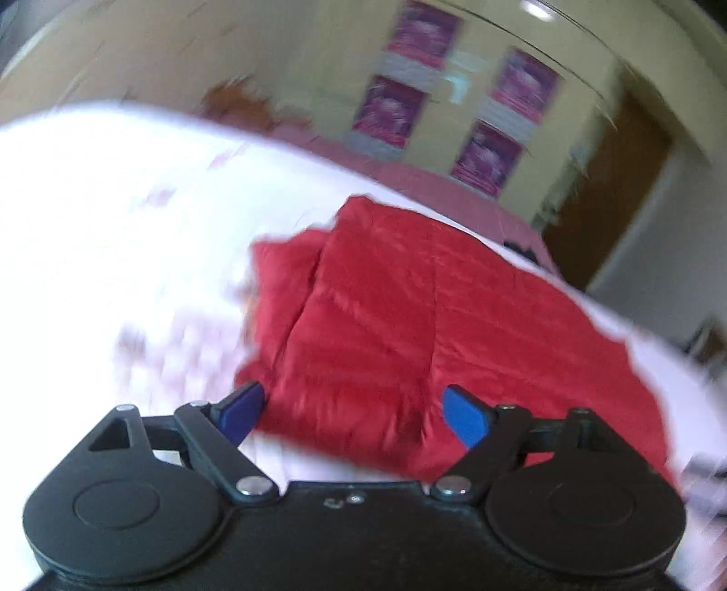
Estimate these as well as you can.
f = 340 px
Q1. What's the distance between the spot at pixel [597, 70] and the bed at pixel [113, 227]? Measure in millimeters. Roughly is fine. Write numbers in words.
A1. two thousand five hundred ninety-eight millimetres

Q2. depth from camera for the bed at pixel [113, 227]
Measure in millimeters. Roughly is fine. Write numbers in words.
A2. two hundred twenty-nine millimetres

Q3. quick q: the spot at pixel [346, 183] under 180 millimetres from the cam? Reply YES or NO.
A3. NO

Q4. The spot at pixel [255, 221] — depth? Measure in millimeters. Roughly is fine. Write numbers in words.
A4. three hundred five millimetres

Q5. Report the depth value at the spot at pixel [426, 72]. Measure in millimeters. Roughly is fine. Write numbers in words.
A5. one thousand six hundred ninety-seven millimetres

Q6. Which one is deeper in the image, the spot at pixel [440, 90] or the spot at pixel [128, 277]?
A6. the spot at pixel [440, 90]

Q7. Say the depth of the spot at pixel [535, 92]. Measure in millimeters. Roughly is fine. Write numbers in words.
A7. one thousand six hundred twenty-nine millimetres

